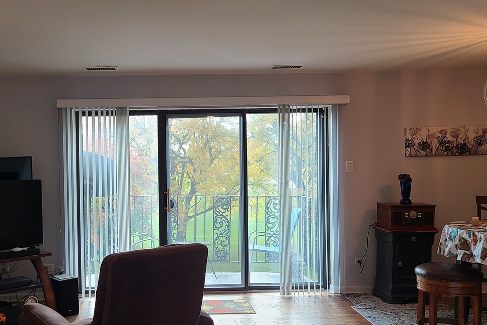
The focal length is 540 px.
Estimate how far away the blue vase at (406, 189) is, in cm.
573.3
